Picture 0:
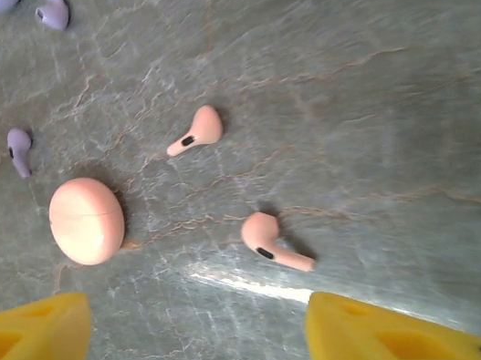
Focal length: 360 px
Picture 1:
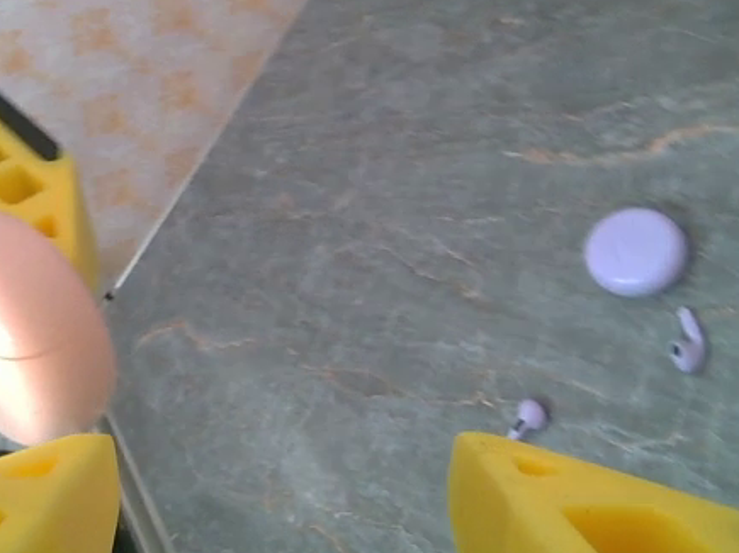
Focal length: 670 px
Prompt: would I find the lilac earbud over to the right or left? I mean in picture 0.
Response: left

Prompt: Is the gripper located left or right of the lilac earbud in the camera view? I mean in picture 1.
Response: left

